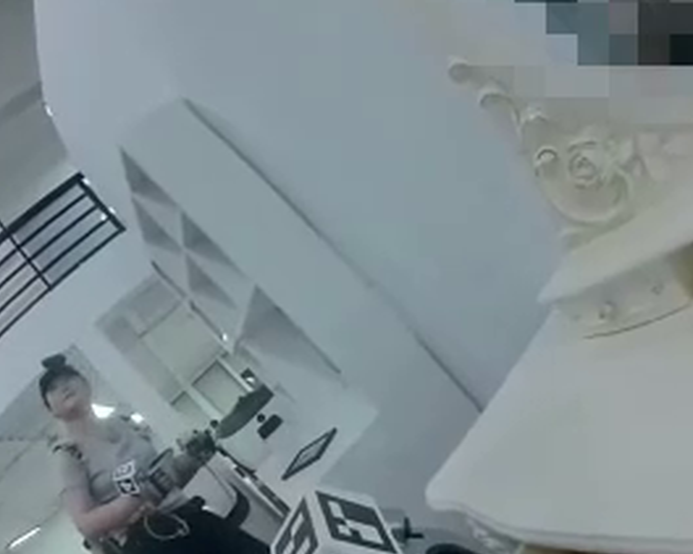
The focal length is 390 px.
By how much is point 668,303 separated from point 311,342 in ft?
2.84

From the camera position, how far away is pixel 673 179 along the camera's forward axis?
427 millimetres

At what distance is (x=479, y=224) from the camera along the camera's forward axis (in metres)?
0.76

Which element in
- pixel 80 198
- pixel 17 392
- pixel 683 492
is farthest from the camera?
pixel 80 198

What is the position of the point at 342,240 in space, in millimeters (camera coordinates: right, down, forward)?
(-11, -104, 1130)

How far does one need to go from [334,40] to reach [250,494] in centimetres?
228.7

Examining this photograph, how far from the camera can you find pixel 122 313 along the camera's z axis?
10.181 ft

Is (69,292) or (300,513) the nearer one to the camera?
(300,513)

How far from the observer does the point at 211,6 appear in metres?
0.88

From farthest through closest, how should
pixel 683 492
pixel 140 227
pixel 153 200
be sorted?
pixel 140 227
pixel 153 200
pixel 683 492

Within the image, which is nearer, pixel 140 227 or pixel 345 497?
pixel 345 497

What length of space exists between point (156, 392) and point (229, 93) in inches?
98.23

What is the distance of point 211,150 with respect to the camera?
1205mm

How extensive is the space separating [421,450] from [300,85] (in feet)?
3.30

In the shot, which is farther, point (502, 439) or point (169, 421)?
point (169, 421)

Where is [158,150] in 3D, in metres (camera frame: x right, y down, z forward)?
(-0.566, -0.404, 1.164)

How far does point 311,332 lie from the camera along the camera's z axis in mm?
1098

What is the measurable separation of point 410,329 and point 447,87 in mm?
722

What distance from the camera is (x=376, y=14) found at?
61.9 centimetres

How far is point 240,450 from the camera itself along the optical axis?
2.18 meters

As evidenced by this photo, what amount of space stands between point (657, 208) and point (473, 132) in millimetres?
302

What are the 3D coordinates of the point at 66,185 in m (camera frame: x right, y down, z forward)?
(-2.594, -0.971, 3.333)

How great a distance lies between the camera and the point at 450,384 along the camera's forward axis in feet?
3.79
